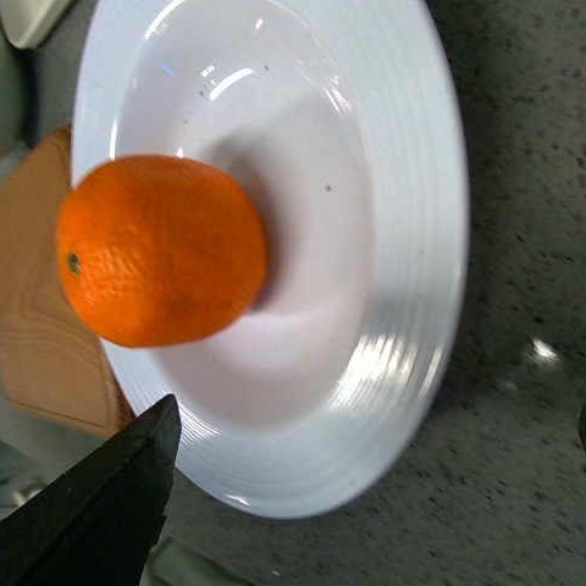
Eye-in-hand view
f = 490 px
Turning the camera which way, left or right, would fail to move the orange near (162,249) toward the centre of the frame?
Right

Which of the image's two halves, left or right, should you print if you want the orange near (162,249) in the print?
Left

